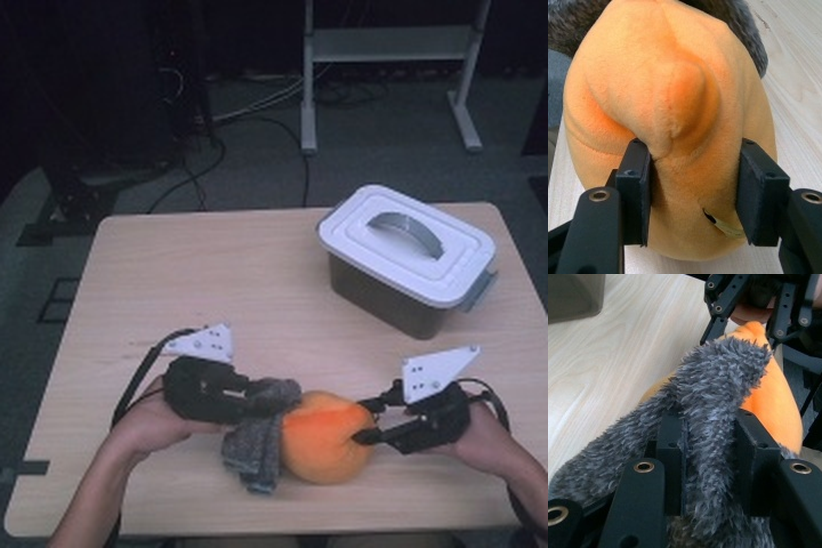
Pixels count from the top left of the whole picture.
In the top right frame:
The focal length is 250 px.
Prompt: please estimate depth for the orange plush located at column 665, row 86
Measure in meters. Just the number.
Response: 0.075

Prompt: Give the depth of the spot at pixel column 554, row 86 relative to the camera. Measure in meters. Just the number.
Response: 1.284

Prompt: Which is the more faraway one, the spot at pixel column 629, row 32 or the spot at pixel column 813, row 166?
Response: spot at pixel column 813, row 166

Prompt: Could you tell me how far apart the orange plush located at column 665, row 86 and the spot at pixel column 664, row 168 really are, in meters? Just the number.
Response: 0.028

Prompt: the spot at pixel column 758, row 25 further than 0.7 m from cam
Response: No

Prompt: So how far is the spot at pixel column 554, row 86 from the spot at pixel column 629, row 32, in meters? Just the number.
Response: 1.403

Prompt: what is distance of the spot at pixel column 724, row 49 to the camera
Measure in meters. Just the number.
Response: 0.089

